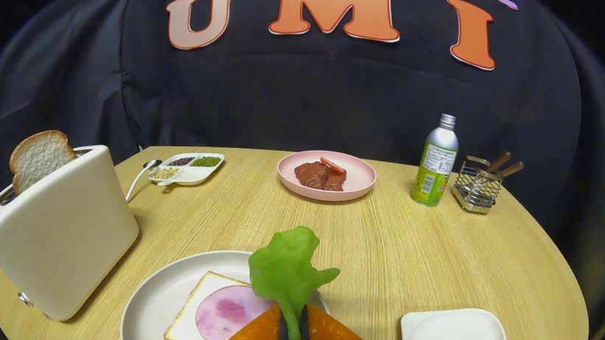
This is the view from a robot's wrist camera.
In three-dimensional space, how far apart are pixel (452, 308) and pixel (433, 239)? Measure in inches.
6.1 inches

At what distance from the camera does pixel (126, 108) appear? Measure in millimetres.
835 millimetres

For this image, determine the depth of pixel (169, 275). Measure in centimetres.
21.3 centimetres

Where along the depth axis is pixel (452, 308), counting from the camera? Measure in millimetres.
202 millimetres

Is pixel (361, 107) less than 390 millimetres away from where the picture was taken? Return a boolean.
false

